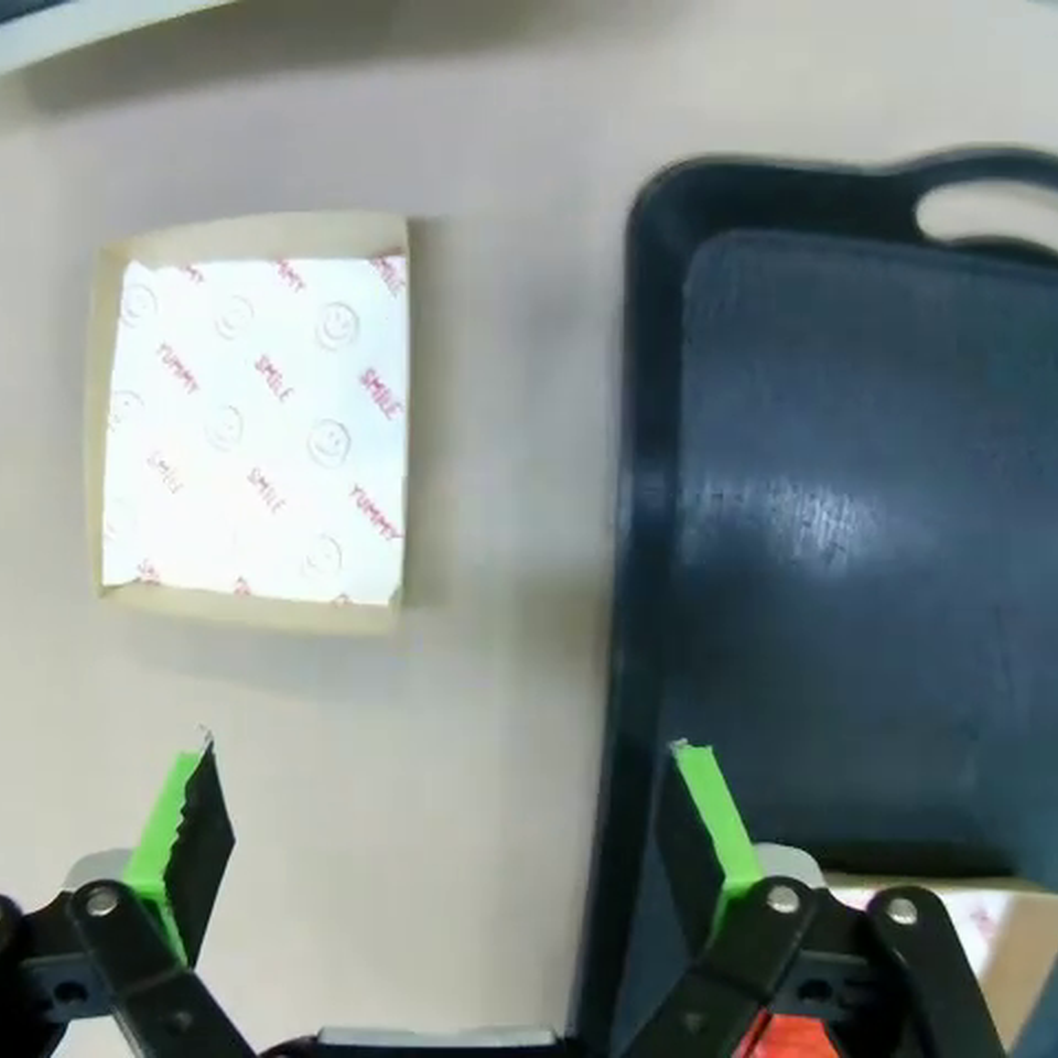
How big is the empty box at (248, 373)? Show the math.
True size ≈ 15.2 cm
Edges: (242, 622), (253, 216)
Size in the image = √((253 − 242)² + (622 − 216)²) = 406 px
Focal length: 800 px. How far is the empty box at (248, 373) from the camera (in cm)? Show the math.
Depth = focal length × true size ÷ size in the image = 800 × 15.2 ÷ 406 = 30.0 cm
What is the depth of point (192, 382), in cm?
30.3
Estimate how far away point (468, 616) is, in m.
0.289
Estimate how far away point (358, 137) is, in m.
0.274
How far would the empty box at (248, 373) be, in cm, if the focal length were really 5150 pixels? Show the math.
Depth = focal length × true size ÷ size in the image = 5150 × 15.2 ÷ 406 = 192.8 cm
